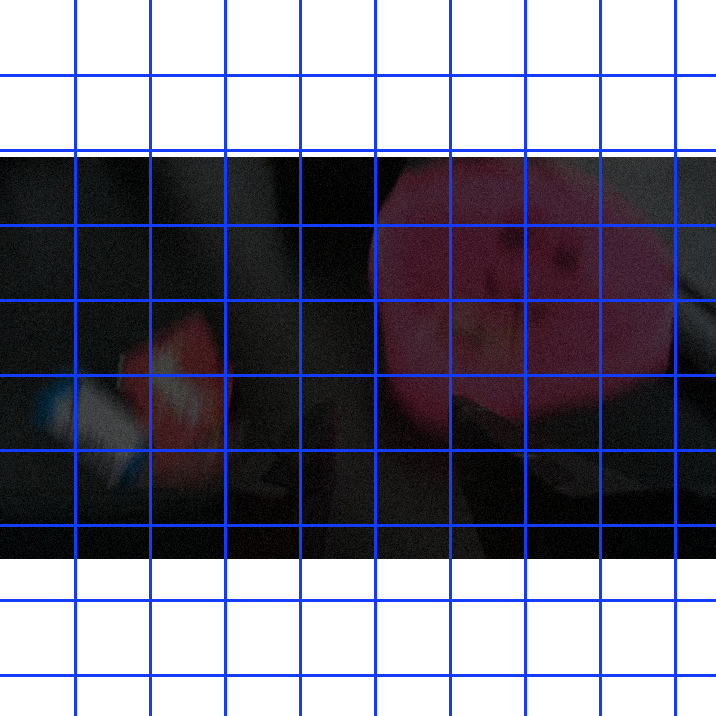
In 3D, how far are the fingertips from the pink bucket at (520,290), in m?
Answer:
0.206 m
